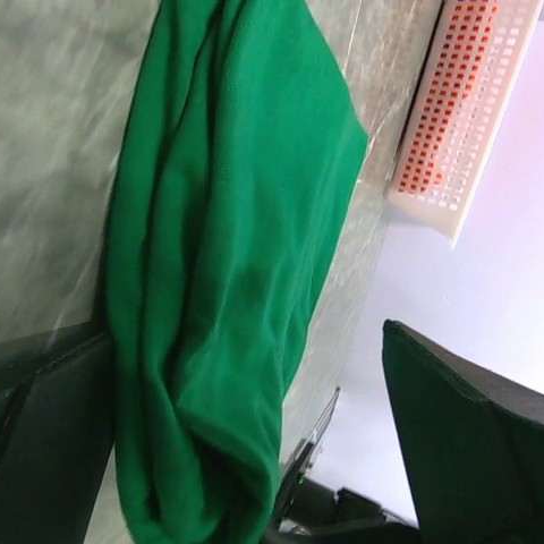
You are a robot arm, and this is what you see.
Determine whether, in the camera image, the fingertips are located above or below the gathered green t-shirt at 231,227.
below
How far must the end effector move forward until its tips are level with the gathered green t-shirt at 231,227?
18 mm
